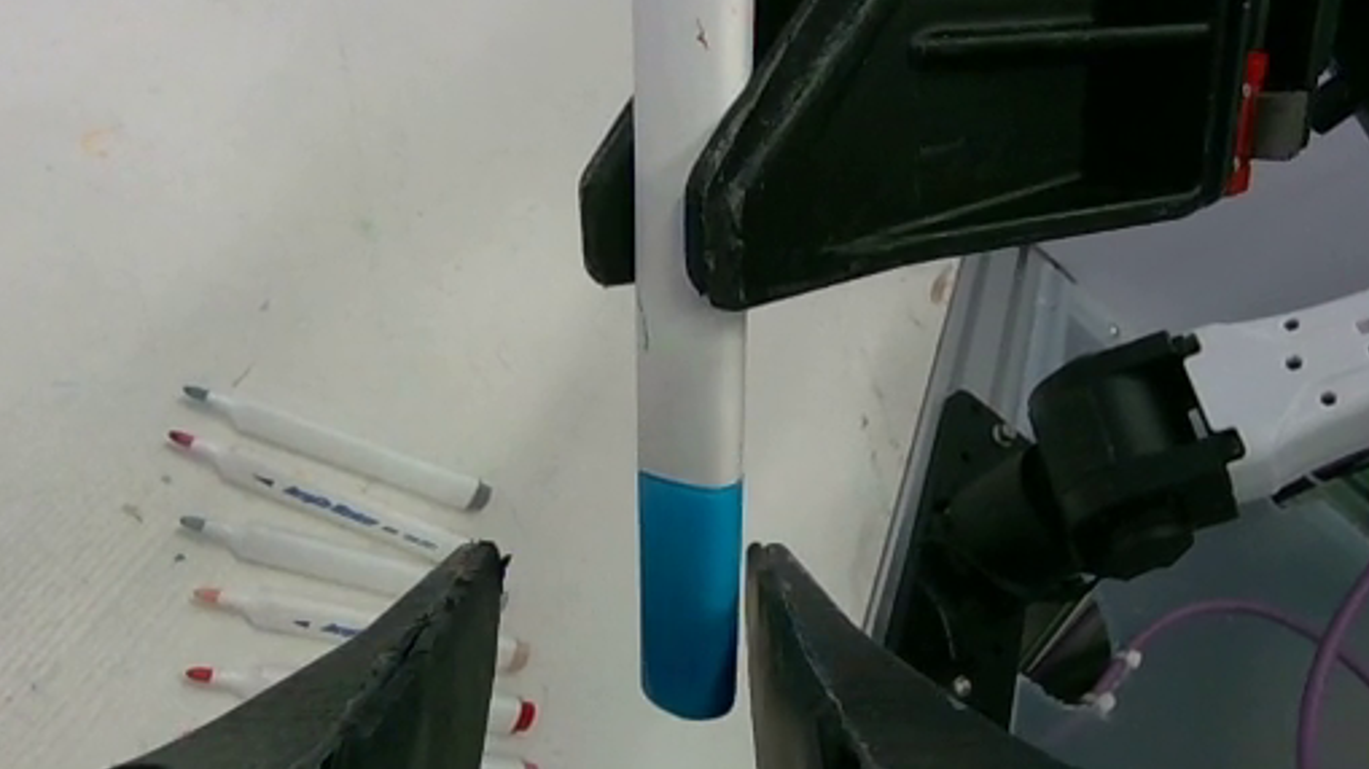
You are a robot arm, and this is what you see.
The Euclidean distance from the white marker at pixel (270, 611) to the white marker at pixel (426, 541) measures 6 centimeters.
